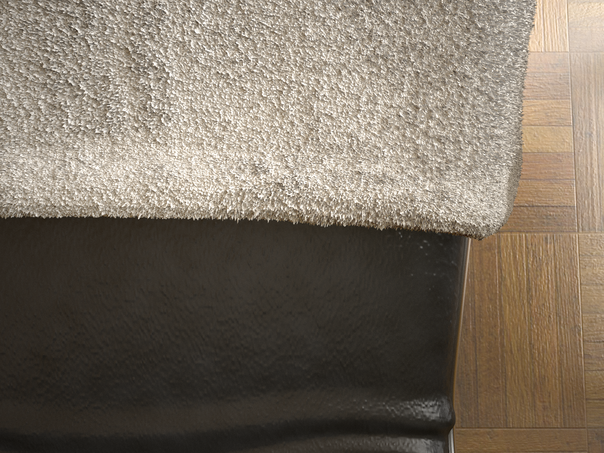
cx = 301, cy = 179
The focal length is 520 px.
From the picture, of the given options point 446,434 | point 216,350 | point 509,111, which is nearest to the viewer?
point 509,111

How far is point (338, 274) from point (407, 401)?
0.12m

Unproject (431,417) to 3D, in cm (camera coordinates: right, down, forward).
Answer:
(10, 18, 39)

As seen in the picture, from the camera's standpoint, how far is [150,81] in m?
0.29

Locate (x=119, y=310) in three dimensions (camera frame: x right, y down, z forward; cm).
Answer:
(-13, 9, 36)

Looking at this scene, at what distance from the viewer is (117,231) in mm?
344

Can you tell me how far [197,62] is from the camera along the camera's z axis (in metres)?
0.29

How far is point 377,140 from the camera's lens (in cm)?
30

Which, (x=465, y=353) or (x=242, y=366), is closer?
(x=242, y=366)

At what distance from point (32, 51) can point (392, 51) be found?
201mm

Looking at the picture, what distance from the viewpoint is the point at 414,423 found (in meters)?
0.39

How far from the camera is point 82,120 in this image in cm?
30

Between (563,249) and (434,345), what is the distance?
0.44m

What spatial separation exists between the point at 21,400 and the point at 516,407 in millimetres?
610

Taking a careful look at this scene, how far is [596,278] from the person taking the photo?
0.72 m

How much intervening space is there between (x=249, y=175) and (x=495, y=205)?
0.50ft

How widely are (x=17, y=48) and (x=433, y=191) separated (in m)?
0.25

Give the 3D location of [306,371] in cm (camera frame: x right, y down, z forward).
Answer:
(0, 14, 38)

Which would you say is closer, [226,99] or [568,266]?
[226,99]

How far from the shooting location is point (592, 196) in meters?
0.73

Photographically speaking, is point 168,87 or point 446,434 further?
point 446,434

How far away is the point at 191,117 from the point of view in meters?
0.30

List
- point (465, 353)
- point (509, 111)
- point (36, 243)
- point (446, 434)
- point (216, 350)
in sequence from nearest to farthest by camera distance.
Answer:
point (509, 111) → point (36, 243) → point (216, 350) → point (446, 434) → point (465, 353)
